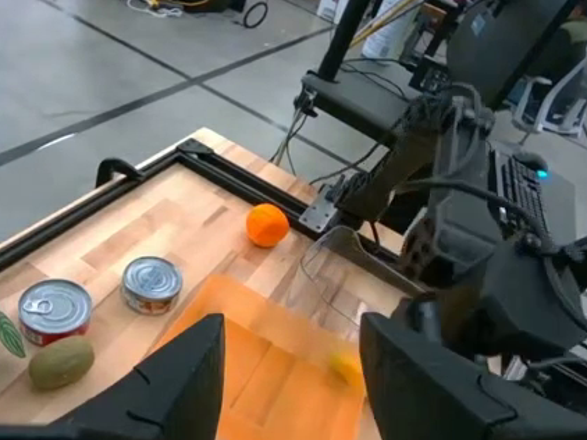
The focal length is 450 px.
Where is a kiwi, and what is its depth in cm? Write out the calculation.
Pixel: (60, 361)
Endpoints: (52, 342), (70, 383)
Span in the image = sqrt((70 - 52)^2 + (383 - 342)^2) = 45 px
True span ≈ 5.1 cm
Distance = focal length * true span / span in the image = 450 * 5.1 / 45 = 51.0 cm
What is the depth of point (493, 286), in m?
0.26
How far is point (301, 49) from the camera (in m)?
4.53
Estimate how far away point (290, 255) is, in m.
0.83
